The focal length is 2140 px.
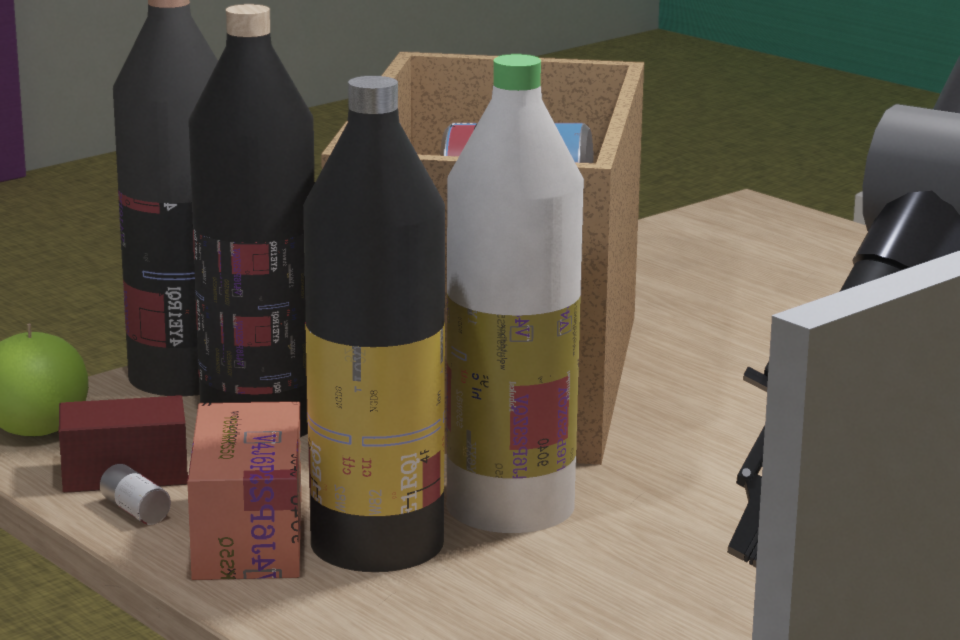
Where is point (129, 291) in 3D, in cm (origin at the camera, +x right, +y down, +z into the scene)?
(-26.6, -2.2, 162.3)

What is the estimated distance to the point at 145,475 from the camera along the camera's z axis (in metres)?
1.478

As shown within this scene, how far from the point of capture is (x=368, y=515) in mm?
1354

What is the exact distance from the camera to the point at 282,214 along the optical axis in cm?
149.6

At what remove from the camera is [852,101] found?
17.493 feet

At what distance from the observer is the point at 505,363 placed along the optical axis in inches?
54.28

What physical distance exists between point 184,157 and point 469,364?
31.3 cm

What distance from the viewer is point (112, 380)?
1.663 meters

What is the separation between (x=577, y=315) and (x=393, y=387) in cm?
14.6

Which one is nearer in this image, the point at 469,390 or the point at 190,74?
the point at 469,390

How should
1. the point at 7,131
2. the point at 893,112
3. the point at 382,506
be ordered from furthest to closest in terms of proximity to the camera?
the point at 7,131 > the point at 382,506 > the point at 893,112

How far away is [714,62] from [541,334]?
4.413 m

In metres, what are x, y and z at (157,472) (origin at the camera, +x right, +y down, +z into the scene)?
(-0.223, 0.106, 1.479)

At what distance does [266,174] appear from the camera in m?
1.481

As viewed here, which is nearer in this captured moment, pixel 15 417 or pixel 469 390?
pixel 469 390

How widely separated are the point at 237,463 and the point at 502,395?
0.177m

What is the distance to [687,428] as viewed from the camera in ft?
5.204
